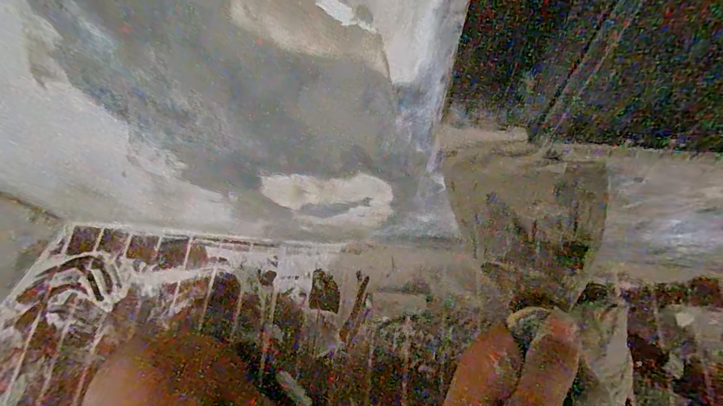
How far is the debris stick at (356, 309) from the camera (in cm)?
43.9
